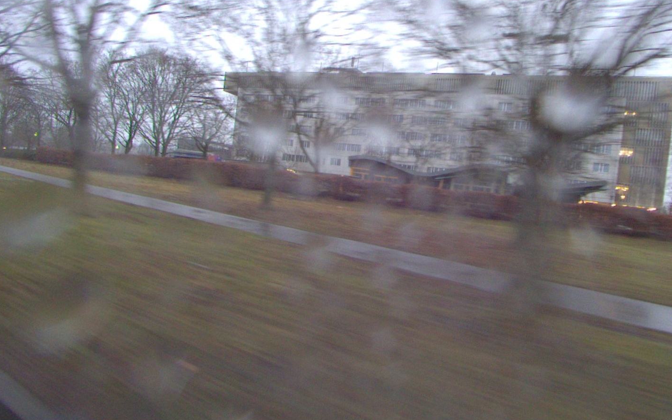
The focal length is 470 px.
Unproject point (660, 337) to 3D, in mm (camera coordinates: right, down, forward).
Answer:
(4038, 1529, 5422)

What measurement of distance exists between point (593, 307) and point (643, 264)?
11.3 meters

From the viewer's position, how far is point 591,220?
29684 millimetres

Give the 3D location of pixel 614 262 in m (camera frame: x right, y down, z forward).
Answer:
(9.40, 1.73, 14.87)

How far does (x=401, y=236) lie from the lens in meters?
15.9

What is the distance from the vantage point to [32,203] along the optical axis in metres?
12.9

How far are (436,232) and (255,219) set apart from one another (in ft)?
25.4

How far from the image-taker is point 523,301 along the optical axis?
5.20 meters

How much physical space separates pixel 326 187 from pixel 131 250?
34.2 metres

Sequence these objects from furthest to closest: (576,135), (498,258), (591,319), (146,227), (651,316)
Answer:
(498,258), (146,227), (651,316), (591,319), (576,135)

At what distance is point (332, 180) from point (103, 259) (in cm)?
3273

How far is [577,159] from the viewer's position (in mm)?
5027

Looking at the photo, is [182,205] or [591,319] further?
[182,205]

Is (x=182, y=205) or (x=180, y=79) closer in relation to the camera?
(x=182, y=205)

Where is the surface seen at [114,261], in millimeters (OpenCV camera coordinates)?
(-2976, 672, 6694)

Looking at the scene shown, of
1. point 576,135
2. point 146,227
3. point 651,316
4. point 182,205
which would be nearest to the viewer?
point 576,135

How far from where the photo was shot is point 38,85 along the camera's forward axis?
17938mm

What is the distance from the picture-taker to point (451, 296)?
22.4ft

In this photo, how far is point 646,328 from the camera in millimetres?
5796

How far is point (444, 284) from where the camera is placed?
299 inches

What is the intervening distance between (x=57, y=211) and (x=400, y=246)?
823 cm

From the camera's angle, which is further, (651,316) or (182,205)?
(182,205)

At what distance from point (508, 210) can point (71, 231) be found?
98.5ft
